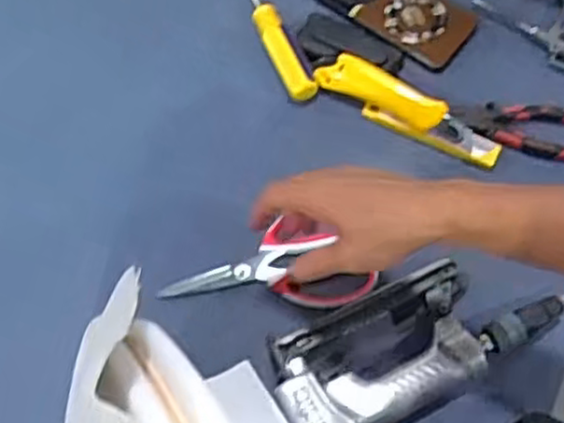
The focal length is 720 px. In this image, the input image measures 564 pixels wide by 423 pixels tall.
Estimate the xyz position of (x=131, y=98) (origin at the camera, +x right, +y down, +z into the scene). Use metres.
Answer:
(-0.151, -0.113, 0.717)

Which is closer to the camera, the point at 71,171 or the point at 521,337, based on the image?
the point at 521,337

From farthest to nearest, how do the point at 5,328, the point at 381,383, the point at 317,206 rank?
the point at 5,328 > the point at 381,383 > the point at 317,206

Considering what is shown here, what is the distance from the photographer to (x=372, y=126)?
703 mm

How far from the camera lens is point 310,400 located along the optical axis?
571 mm

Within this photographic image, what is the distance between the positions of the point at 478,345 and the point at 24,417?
1.331ft

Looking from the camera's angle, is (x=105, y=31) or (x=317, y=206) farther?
(x=105, y=31)

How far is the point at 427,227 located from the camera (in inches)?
18.08

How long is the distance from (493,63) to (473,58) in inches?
0.78

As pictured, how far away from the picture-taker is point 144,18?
0.725m

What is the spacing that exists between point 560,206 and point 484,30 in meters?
0.345

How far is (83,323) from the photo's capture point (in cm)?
70.6

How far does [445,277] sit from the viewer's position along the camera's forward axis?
623 millimetres

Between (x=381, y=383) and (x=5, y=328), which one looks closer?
(x=381, y=383)

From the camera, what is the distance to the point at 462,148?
68.1 cm

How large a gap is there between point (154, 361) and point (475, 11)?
49.7 cm

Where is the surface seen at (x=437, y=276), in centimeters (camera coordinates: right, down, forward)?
(13.4, 5.6, 62.2)

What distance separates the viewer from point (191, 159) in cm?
73.1

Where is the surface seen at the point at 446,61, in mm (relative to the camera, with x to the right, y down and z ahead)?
(165, -151, 724)

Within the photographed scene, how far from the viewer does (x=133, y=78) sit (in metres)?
0.717

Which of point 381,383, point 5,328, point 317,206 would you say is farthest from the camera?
point 5,328

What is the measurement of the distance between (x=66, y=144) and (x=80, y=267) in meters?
0.124

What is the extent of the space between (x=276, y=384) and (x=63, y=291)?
252 mm
